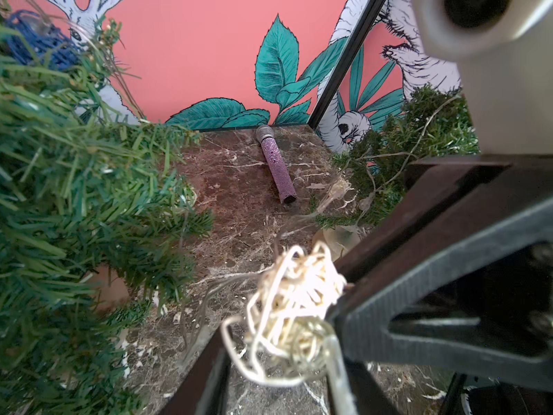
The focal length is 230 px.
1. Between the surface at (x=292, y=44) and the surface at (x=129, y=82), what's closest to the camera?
The nearer one is the surface at (x=129, y=82).
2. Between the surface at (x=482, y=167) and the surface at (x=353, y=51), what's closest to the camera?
The nearer one is the surface at (x=482, y=167).
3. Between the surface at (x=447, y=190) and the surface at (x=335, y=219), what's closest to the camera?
The nearer one is the surface at (x=447, y=190).
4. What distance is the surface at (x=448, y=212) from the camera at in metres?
About 0.075 metres from the camera.
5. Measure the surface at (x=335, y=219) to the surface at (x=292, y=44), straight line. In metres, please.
Looks like 0.474 metres.
